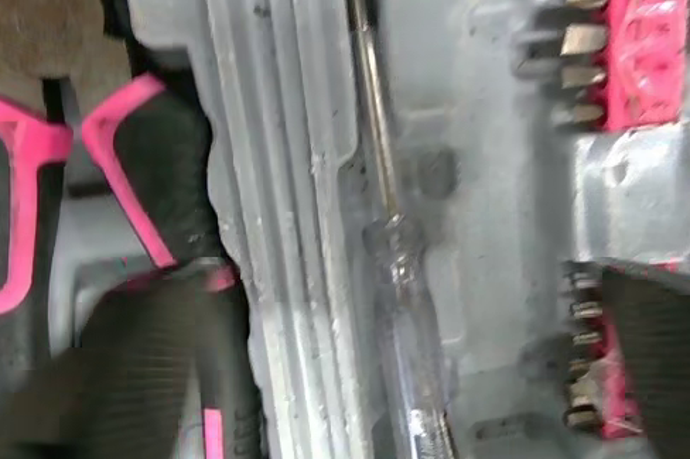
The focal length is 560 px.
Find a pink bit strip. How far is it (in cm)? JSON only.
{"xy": [37, 143], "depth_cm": 10.3}
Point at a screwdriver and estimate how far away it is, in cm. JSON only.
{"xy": [407, 339], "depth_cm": 12.4}
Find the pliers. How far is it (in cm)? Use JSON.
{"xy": [0, 153], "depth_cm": 10.2}
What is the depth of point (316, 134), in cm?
11.3
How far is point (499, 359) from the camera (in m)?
0.140
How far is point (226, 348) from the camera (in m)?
0.121
